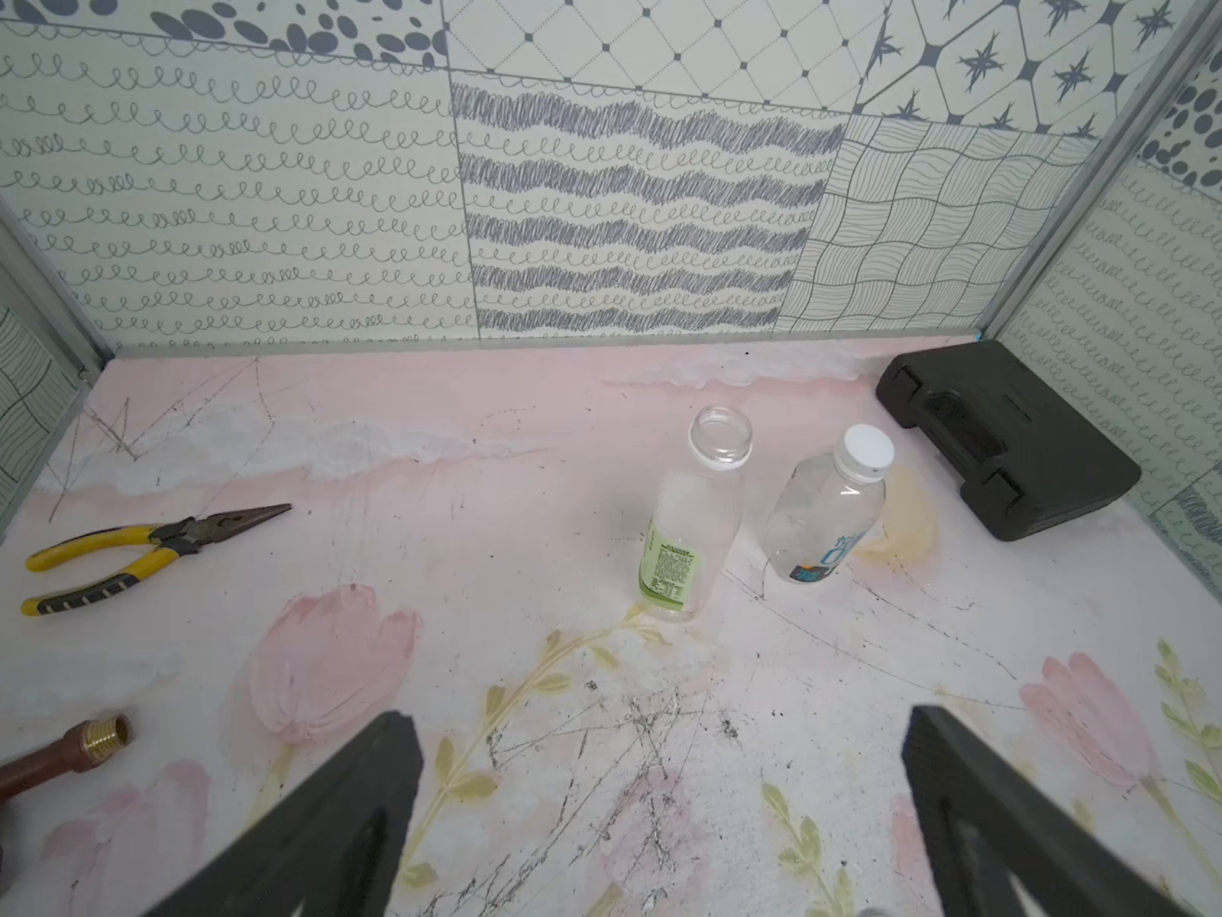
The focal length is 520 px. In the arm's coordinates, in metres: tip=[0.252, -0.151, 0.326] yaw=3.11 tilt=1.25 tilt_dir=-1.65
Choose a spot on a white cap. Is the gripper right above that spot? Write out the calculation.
White cap: at (866, 450)
Spot straight below the gripper: (591, 914)
Offset right in the image ≈ 0.173 m
Offset up in the image ≈ 0.233 m
Image right, in the arm's axes = (cos(yaw), sin(yaw)) = (cos(3.11), sin(3.11)) = (-1.000, 0.032)
Image up, in the arm's axes = (-sin(yaw), cos(yaw)) = (-0.032, -1.000)
Move = offset right · image right + offset up · image up = 0.173 · (-1.000, 0.032) + 0.233 · (-0.032, -1.000) = (-0.180, -0.227) m
New position = tip + move = (0.252, -0.151) + (-0.180, -0.227) = (0.072, -0.378) m
Distance to move = √((-0.180)² + (-0.227)²) = 0.290 m
Lined up (within 0.02 m)? 0.290 ≥ 0.02, so no
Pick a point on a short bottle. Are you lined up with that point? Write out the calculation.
Short bottle: at (698, 507)
Spot straight below the gripper: (591, 914)
Offset right in the image ≈ 0.046 m
Offset up in the image ≈ 0.178 m
Image right, in the arm's axes = (cos(yaw), sin(yaw)) = (cos(3.11), sin(3.11)) = (-1.000, 0.032)
Image up, in the arm's axes = (-sin(yaw), cos(yaw)) = (-0.032, -1.000)
Move = offset right · image right + offset up · image up = 0.046 · (-1.000, 0.032) + 0.178 · (-0.032, -1.000) = (-0.052, -0.177) m
New position = tip + move = (0.252, -0.151) + (-0.052, -0.177) = (0.200, -0.328) m
Distance to move = √((-0.052)² + (-0.177)²) = 0.184 m
Lined up (within 0.02 m)? 0.184 ≥ 0.02, so no
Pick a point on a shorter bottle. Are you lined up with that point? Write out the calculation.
Shorter bottle: at (831, 501)
Spot straight below the gripper: (591, 914)
Offset right in the image ≈ 0.162 m
Offset up in the image ≈ 0.225 m
Image right, in the arm's axes = (cos(yaw), sin(yaw)) = (cos(3.11), sin(3.11)) = (-1.000, 0.032)
Image up, in the arm's axes = (-sin(yaw), cos(yaw)) = (-0.032, -1.000)
Move = offset right · image right + offset up · image up = 0.162 · (-1.000, 0.032) + 0.225 · (-0.032, -1.000) = (-0.169, -0.220) m
New position = tip + move = (0.252, -0.151) + (-0.169, -0.220) = (0.083, -0.371) m
Distance to move = √((-0.169)² + (-0.220)²) = 0.277 m
Lined up (within 0.02 m)? 0.277 ≥ 0.02, so no
